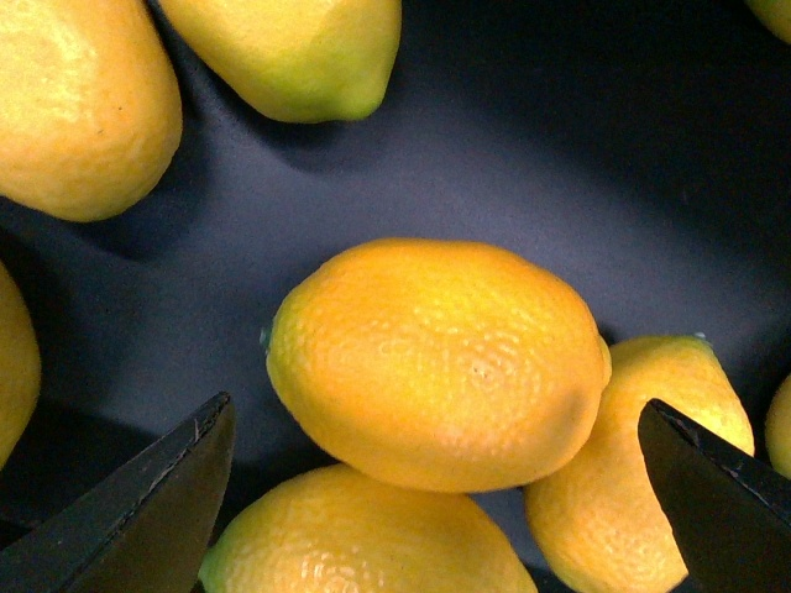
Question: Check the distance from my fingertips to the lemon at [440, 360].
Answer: approx. 11 millimeters

